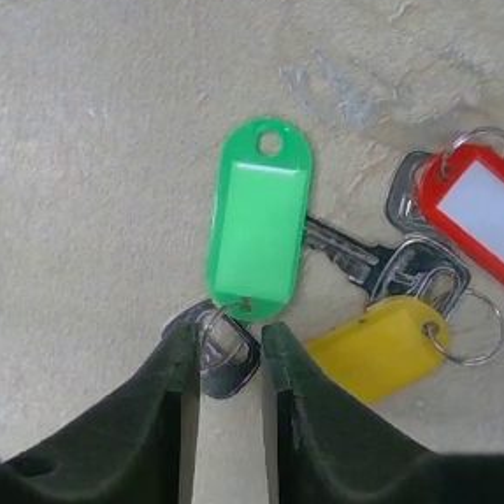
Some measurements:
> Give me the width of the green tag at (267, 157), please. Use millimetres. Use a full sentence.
To grasp the green tag at (267, 157), the gripper must open about 22 mm.
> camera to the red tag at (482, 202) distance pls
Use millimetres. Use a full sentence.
From the lens, the red tag at (482, 202) is about 162 mm away.
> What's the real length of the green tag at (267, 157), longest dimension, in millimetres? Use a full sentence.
Physically, the green tag at (267, 157) is about 48 mm in length.
